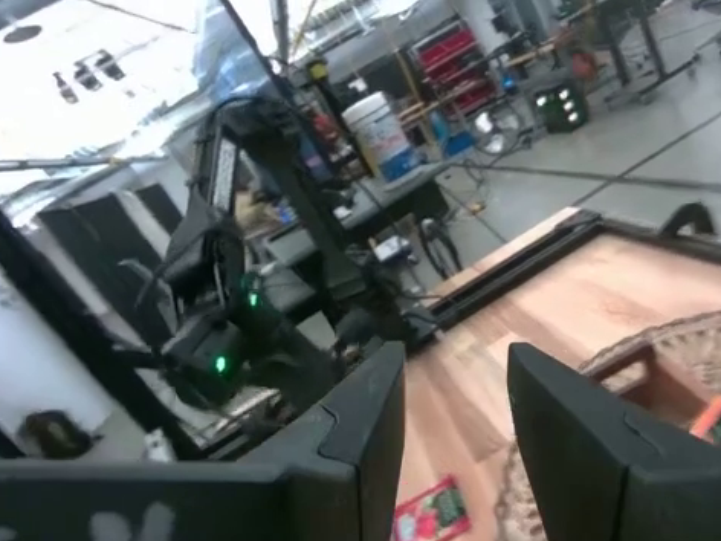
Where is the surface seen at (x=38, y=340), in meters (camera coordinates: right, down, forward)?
(-2.413, 0.526, 3.974)

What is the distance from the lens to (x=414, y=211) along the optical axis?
3.913 ft

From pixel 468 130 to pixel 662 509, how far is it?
5.032m

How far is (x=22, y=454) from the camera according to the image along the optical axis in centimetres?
370.3

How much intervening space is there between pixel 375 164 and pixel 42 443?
3788 mm

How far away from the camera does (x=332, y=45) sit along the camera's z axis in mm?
4508

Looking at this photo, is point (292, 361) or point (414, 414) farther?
point (414, 414)

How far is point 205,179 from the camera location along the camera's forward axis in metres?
0.543

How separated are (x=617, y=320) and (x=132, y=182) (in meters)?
4.223

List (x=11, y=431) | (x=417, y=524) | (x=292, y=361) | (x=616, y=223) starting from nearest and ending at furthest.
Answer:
(x=417, y=524) → (x=292, y=361) → (x=616, y=223) → (x=11, y=431)

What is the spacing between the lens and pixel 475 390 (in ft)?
1.925

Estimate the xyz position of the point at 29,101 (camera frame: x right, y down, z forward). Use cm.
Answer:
(-240.6, -123.7, 386.9)

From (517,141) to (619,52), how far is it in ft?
3.921

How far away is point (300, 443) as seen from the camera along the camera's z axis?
0.210 ft

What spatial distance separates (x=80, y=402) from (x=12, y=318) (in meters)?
0.788

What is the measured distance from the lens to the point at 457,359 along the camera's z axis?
0.670 m

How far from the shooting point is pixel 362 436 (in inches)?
2.56

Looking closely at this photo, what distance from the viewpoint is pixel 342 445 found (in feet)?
0.207

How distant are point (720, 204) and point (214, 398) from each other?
8.840 feet

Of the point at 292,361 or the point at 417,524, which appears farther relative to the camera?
the point at 292,361

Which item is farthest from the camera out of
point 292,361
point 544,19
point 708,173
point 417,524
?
point 544,19

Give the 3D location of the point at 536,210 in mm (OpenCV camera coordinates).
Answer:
(1199, -410, 3266)

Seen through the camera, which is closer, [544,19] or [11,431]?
[11,431]
